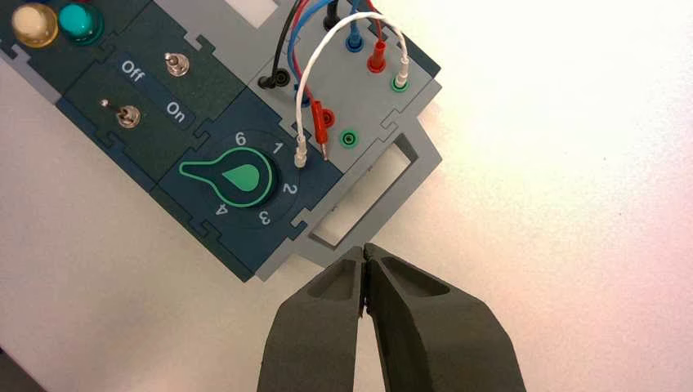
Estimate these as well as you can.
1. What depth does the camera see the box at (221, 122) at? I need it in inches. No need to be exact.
10
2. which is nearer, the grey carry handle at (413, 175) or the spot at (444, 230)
grey carry handle at (413, 175)
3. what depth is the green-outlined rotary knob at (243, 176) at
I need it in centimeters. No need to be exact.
24
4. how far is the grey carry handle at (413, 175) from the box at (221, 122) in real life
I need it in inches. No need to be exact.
6
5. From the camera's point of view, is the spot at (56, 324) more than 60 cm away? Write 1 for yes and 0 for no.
0
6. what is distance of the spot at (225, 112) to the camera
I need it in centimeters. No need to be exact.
26
